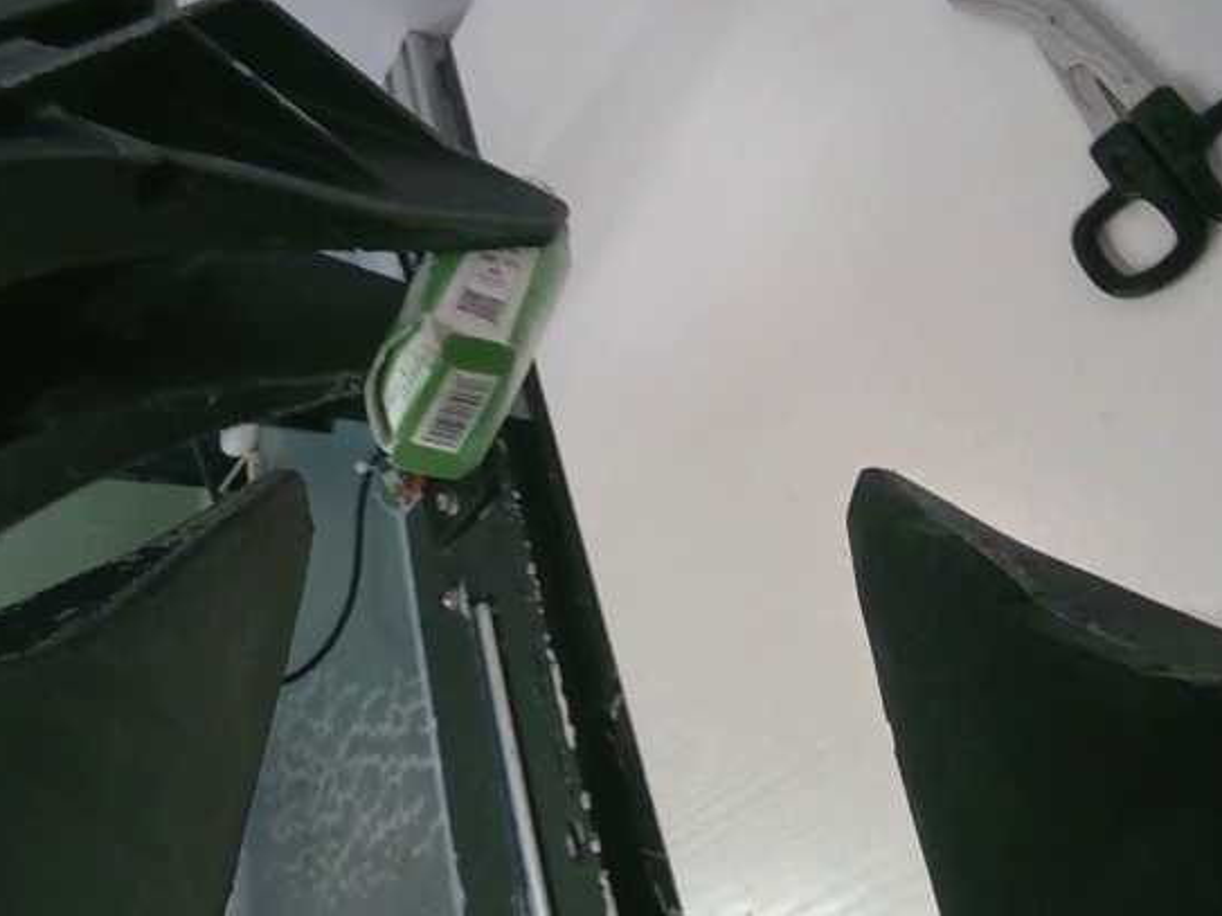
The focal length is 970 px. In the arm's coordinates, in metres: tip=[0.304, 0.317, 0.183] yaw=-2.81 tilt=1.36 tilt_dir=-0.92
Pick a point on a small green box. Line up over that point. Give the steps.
Small green box: at (453, 358)
Going straight down, the gripper lands at: (1158, 555)
Offset right in the image ≈ -0.018 m
Offset up in the image ≈ 0.024 m
Image right, in the arm's axes = (cos(yaw), sin(yaw)) = (cos(-2.81), sin(-2.81)) = (-0.946, -0.326)
Image up, in the arm's axes = (-sin(yaw), cos(yaw)) = (0.326, -0.946)
Move = offset right * image right + offset up * image up = -0.018 * (-0.946, -0.326) + 0.024 * (0.326, -0.946) = (0.025, -0.017) m
New position = tip + move = (0.304, 0.317) + (0.025, -0.017) = (0.329, 0.300) m
Distance to move = sqrt(0.025^2 + (-0.017)^2) = 0.030 m
Lined up already (within 0.02 m)? 0.030 >= 0.02, so no
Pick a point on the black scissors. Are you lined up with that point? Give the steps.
Black scissors: at (1155, 138)
Going straight down, the gripper lands at: (1158, 555)
Offset right in the image ≈ 0.020 m
Offset up in the image ≈ 0.108 m
Image right, in the arm's axes = (cos(yaw), sin(yaw)) = (cos(-2.81), sin(-2.81)) = (-0.946, -0.326)
Image up, in the arm's axes = (-sin(yaw), cos(yaw)) = (0.326, -0.946)
Move = offset right * image right + offset up * image up = 0.020 * (-0.946, -0.326) + 0.108 * (0.326, -0.946) = (0.016, -0.109) m
New position = tip + move = (0.304, 0.317) + (0.016, -0.109) = (0.320, 0.208) m
Distance to move = sqrt(0.016^2 + (-0.109)^2) = 0.110 m
Lined up (within 0.02 m)? 0.110 >= 0.02, so no
